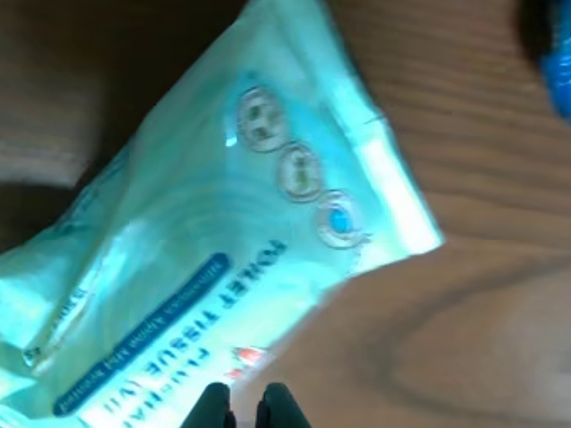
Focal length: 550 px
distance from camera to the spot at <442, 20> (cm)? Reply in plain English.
I'd say 16.3 centimetres.
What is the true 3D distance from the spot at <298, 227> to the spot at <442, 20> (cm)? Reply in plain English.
Approximately 9.2 centimetres.
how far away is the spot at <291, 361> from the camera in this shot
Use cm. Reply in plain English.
It's about 18.6 centimetres away.
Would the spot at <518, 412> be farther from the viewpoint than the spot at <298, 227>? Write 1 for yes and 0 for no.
1
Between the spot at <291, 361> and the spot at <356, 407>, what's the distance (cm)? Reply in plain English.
About 3.7 centimetres, straight-line.
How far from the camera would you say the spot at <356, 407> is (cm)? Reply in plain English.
Looks like 20.4 centimetres.
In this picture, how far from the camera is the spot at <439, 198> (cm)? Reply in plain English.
Looks like 18.5 centimetres.
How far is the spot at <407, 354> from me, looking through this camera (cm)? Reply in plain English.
Its depth is about 20.4 centimetres.
